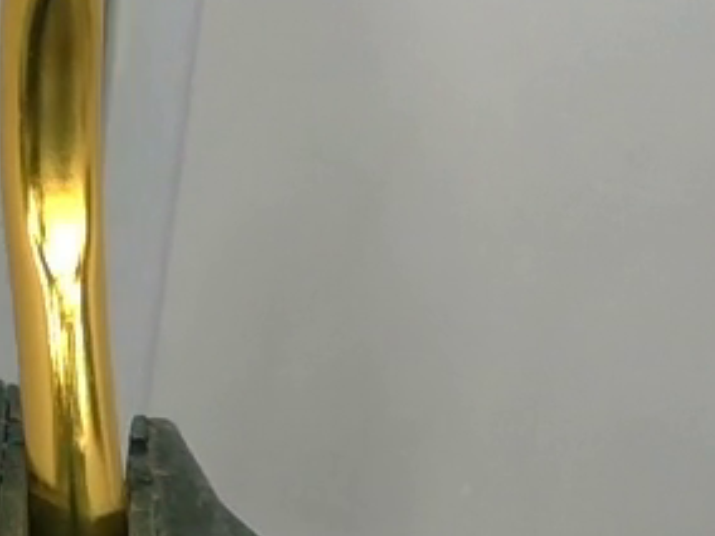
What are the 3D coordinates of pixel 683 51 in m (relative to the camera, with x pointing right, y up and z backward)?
(0.122, 0.084, -0.458)

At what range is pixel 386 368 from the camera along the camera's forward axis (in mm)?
535

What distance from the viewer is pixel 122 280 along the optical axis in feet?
1.813

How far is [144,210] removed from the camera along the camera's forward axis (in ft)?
1.756

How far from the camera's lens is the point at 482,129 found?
1.593 ft

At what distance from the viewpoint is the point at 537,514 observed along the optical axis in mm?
540

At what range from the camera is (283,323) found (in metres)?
0.539

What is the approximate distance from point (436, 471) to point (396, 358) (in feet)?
0.200

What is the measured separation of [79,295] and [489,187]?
1.317 ft

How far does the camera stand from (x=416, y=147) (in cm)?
49.5

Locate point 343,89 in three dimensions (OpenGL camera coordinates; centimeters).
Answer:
(-0.8, 7.9, -49.3)

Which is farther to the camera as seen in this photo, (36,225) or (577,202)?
(577,202)

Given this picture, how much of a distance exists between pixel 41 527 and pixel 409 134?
408mm

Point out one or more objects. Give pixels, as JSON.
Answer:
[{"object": "wine glass rack", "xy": [56, 184]}]

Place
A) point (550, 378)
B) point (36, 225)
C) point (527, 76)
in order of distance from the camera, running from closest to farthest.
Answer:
point (36, 225) < point (527, 76) < point (550, 378)

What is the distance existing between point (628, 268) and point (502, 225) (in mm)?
54

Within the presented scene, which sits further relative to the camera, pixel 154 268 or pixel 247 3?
pixel 154 268

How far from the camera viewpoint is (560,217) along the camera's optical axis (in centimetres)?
49.0
